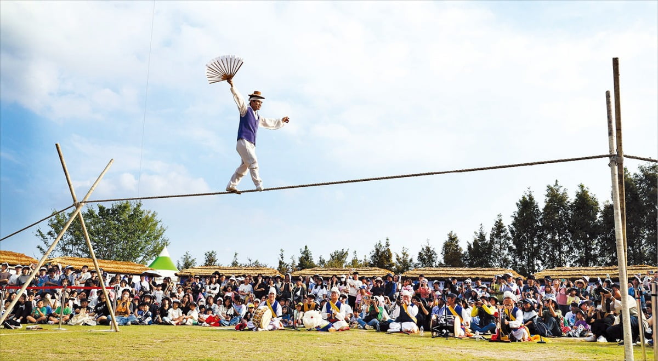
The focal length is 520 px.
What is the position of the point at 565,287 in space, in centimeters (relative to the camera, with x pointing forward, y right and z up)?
(1157, 524, -237)

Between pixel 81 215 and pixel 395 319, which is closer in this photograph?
pixel 81 215

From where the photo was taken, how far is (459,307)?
9438 millimetres

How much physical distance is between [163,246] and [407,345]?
31978mm

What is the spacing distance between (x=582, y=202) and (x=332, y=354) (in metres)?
21.3

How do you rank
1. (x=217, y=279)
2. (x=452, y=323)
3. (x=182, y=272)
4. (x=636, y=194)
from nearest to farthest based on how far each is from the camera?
(x=452, y=323), (x=217, y=279), (x=182, y=272), (x=636, y=194)

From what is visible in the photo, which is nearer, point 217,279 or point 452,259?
point 217,279

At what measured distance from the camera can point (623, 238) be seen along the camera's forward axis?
4418mm

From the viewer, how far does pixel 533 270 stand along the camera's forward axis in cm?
2433

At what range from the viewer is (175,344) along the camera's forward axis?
7098 millimetres

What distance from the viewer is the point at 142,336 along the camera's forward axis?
27.3 feet

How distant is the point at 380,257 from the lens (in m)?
24.4

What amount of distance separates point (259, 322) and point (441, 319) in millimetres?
3518

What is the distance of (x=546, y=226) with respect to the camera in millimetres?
24359

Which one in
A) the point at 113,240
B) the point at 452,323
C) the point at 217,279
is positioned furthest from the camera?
the point at 113,240

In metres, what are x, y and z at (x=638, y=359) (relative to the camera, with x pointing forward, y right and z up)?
(5.88, 3.50, -2.02)

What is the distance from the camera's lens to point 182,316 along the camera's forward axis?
12.1 meters

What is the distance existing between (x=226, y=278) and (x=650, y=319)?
36.4 ft

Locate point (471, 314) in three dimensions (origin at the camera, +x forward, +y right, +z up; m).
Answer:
(9.48, 2.59, -2.43)

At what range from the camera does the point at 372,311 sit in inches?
439

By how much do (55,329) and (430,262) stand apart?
59.5 feet

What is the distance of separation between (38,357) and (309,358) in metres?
2.93

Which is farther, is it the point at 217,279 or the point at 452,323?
the point at 217,279
